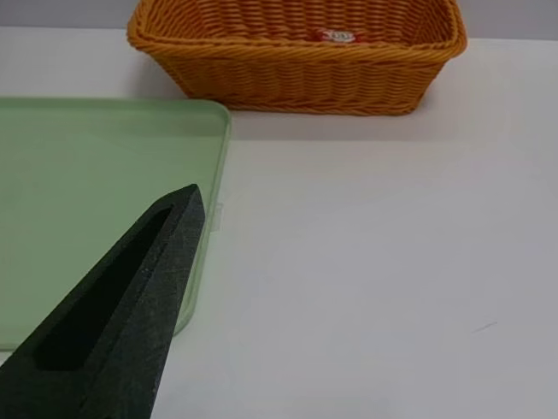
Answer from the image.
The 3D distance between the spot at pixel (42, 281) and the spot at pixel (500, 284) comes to 32.1 cm.
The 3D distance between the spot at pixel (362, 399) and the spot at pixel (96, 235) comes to 23.5 cm.
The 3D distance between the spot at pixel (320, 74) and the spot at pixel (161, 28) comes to 15.8 cm.
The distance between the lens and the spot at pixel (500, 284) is 37.8 cm.
